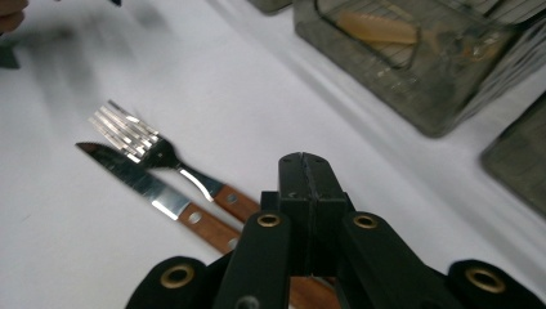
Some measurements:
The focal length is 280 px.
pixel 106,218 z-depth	16.6 centimetres
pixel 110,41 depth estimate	26.3 centimetres
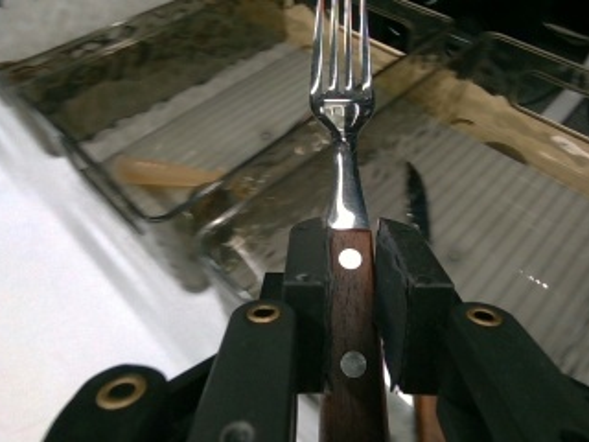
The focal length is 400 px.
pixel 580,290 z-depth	23.5 centimetres
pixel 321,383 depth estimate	7.4 centimetres
